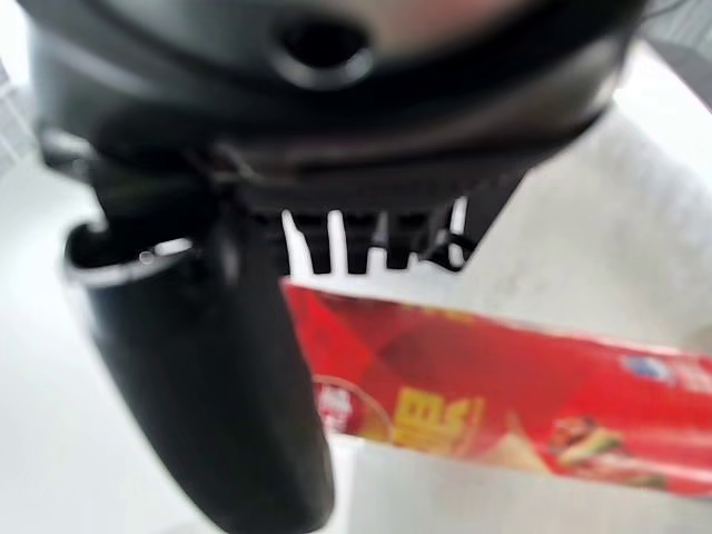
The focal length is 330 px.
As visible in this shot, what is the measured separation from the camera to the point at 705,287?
0.151m

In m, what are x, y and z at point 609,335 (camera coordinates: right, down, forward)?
(0.161, 0.036, 0.212)

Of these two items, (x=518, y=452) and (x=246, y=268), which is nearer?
(x=246, y=268)

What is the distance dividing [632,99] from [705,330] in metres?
0.156

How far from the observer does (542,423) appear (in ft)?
0.329

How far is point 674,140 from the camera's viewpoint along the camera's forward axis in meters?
0.177

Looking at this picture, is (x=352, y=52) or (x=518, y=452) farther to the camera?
(x=518, y=452)

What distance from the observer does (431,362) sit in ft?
0.342

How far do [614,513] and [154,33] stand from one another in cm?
27.5

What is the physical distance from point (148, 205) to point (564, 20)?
0.063 m

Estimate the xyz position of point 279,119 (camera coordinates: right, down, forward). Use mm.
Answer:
(-10, -22, 46)

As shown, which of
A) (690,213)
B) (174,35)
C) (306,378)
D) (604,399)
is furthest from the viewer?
(690,213)

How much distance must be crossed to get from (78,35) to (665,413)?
0.505ft

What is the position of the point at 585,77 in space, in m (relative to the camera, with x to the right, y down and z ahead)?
(0.032, -0.028, 0.046)

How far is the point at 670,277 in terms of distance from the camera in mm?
171

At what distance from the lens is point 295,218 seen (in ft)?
0.365

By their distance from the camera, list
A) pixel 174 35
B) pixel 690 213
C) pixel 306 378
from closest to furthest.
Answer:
pixel 174 35
pixel 306 378
pixel 690 213

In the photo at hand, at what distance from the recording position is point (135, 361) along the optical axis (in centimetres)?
4.9

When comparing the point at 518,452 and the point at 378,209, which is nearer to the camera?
the point at 378,209

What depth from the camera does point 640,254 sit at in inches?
7.66

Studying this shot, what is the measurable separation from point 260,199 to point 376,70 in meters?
0.034

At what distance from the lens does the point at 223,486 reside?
6.0 centimetres

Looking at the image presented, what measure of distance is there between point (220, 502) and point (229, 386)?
2.6cm
